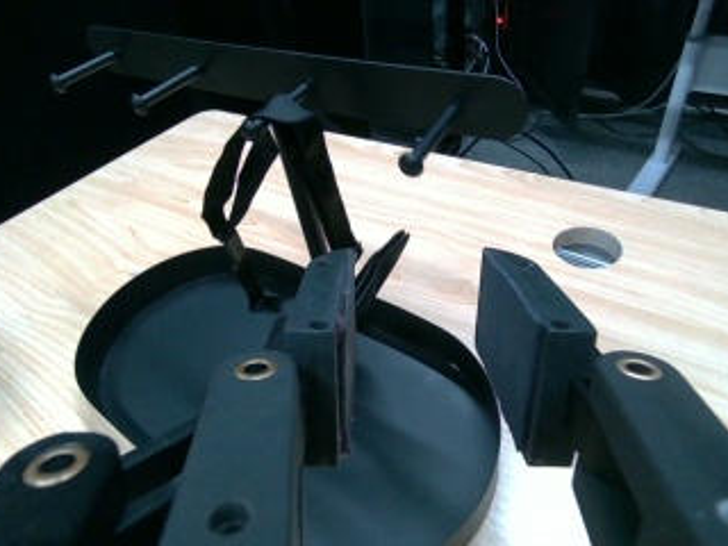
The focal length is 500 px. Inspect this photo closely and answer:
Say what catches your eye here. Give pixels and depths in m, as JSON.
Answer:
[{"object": "black peg rack", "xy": [351, 87], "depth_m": 0.200}]

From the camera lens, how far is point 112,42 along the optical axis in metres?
0.266

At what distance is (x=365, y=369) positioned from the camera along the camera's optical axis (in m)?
0.317

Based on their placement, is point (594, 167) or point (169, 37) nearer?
point (169, 37)

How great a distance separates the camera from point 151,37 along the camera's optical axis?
248mm

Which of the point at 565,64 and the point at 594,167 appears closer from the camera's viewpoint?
the point at 565,64

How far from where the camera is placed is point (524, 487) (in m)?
0.249

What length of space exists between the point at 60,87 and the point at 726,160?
1.758 meters

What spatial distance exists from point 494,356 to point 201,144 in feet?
1.934

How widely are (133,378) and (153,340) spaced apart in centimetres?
3.4

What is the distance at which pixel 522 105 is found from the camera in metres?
0.168

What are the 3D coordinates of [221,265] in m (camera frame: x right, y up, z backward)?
(-0.115, 0.006, -0.404)

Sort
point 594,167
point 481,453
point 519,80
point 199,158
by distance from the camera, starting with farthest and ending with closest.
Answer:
point 519,80
point 594,167
point 199,158
point 481,453

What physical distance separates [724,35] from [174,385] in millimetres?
1544

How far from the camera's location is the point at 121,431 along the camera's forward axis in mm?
294

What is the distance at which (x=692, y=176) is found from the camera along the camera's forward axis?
4.683ft

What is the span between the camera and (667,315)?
0.314 metres

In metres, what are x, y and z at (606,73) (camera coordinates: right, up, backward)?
(0.890, 0.731, -1.783)
